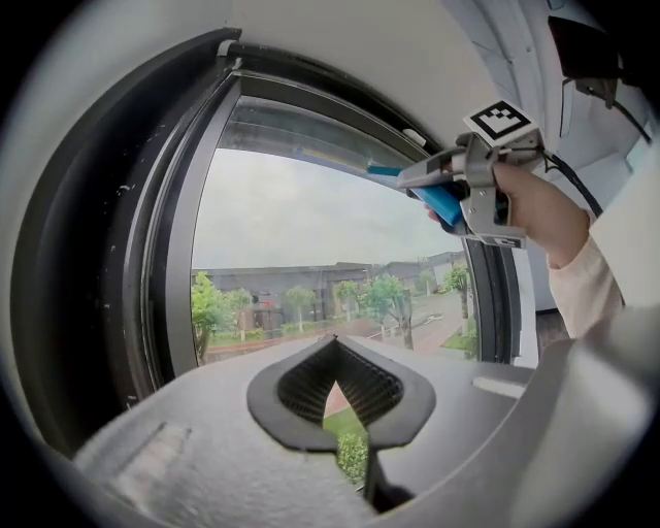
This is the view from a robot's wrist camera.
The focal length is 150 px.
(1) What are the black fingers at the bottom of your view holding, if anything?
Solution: The black fingers at the bottom don't appear to be holding anything.
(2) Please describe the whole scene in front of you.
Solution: You are facing a dark-framed window that looks out on green trees, low buildings and a cloudy sky. On the right, a person's hand is operating a gripper device with a black-and-white marker on it, and a blue tool is held up near the glass. Black gripper fingers are at the bottom of the view.
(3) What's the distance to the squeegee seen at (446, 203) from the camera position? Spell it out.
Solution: sixteen centimetres
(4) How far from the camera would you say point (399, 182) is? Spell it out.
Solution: twenty-one centimetres
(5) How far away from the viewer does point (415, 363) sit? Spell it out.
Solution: six centimetres
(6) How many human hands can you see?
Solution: One hand.
